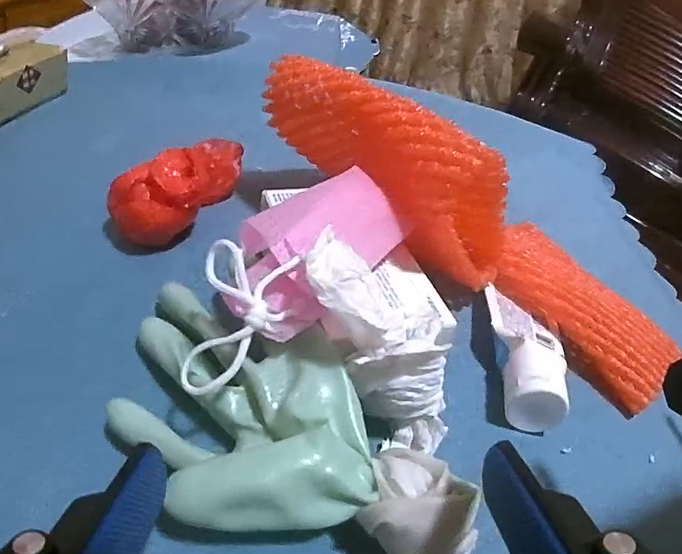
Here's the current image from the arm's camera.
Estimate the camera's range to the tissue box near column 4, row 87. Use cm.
It's 33 cm away.

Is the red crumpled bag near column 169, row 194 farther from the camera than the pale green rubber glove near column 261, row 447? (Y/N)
Y

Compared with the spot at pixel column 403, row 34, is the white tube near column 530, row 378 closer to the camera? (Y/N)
Y

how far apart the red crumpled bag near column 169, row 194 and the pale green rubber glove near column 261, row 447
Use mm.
Approximately 141 mm.

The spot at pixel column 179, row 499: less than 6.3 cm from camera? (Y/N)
N

